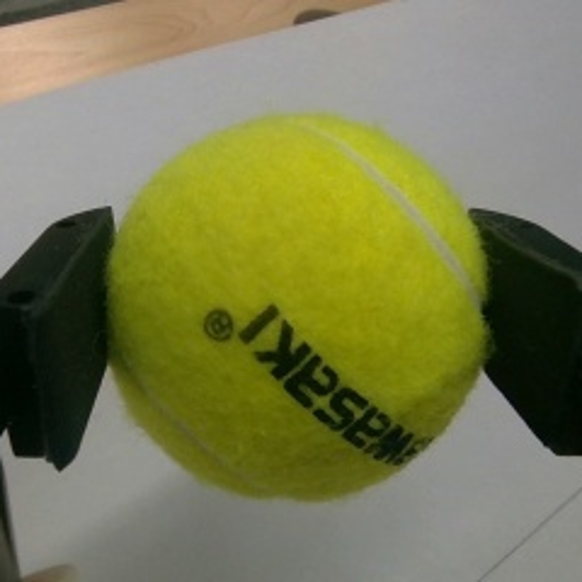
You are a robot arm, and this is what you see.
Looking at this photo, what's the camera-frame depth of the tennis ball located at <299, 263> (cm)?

8.0 cm

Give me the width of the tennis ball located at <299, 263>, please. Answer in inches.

2.5 in

